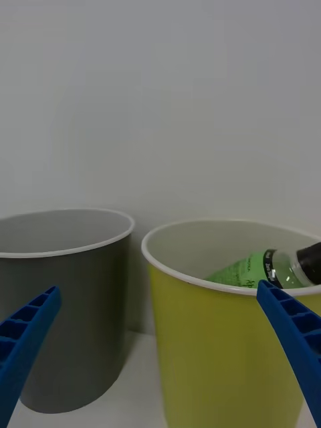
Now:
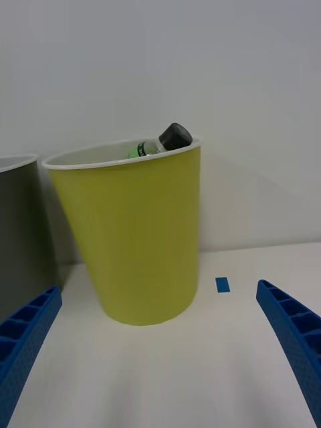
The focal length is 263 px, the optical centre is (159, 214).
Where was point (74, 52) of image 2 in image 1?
[199, 120]
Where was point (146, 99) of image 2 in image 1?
[269, 180]
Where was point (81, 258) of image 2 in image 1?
[149, 328]
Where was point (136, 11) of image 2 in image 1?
[280, 86]
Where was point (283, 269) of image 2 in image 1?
out of view
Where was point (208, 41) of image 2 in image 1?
out of view
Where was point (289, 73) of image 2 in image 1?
out of view
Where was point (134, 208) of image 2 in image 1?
[249, 345]
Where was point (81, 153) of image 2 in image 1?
[181, 226]
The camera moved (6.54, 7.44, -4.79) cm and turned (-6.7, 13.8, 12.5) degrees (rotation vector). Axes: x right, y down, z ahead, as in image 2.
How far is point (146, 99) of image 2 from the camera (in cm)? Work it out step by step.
Same point in image 1: (269, 180)
Lens distortion: small
Corrected for the turn = (269, 180) rotated by (6.7, -13.8, -12.5) degrees = (190, 136)
Disparity in x = 190 - 146 = 44 px
Pixels from centre = 190 - 159 = 31 px
Depth = (focal length * move right - pixels from centre * move ahead) / disparity = (263 * 6.54 - 31 * (-4.79)) / 44 = (1720.02 - (-148.49)) / 44 = 1868.51 / 44 = 42.5 cm
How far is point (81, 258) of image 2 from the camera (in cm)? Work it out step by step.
Same point in image 1: (149, 328)
Lens distortion: small
Corrected for the turn = (149, 328) rotated by (6.7, -13.8, -12.5) degrees = (108, 302)
Disparity in y = 302 - 258 = 44 px
Pixels from centre = 302 - 214 = 88 px
Depth = (focal length * move down - pixels from centre * move ahead) / disparity = (263 * 7.44 - 88 * (-4.79)) / 44 = (1956.72 - (-421.52)) / 44 = 2378.24 / 44 = 54.1 cm
